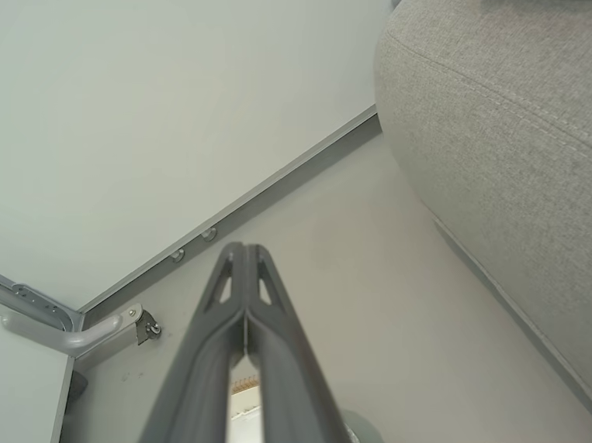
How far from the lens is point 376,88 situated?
42.8 centimetres

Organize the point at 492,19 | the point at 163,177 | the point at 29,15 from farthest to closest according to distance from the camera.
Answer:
1. the point at 163,177
2. the point at 29,15
3. the point at 492,19

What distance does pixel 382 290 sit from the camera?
596mm

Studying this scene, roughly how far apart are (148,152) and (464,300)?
0.560m

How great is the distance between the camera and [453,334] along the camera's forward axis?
51.2 centimetres

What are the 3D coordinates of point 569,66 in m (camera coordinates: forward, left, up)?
(0.229, -0.148, 0.085)

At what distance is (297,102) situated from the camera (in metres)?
0.699

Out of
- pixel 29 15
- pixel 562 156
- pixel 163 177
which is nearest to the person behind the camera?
pixel 562 156

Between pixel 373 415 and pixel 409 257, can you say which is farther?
pixel 409 257

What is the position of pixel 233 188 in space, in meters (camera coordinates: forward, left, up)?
(0.777, 0.127, 0.068)

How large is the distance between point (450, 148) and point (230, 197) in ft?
1.773

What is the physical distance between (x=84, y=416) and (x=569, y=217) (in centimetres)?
91.8

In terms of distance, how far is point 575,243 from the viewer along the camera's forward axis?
228mm

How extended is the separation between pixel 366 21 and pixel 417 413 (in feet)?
1.908

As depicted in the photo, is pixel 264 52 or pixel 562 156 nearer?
pixel 562 156

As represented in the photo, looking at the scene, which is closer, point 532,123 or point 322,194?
point 532,123

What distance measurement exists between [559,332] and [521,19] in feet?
0.708

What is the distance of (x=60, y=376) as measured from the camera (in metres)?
0.726

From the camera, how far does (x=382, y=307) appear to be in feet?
1.905

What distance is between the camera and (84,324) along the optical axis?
933mm

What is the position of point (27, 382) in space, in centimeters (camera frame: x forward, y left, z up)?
(65.2, 51.4, -31.4)

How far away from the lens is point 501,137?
26.1 cm
